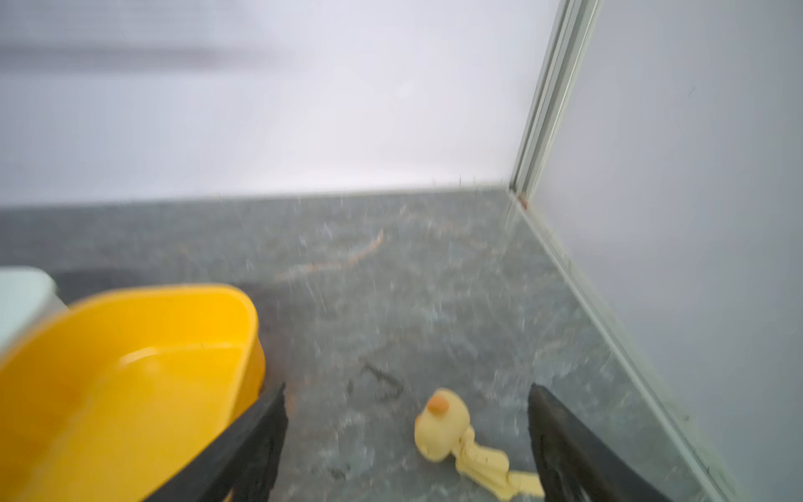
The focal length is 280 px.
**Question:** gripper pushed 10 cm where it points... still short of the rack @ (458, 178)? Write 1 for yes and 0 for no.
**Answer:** rack not found

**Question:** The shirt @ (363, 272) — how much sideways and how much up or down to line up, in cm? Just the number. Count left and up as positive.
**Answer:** not found

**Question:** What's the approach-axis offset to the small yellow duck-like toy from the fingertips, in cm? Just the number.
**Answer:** 5.8

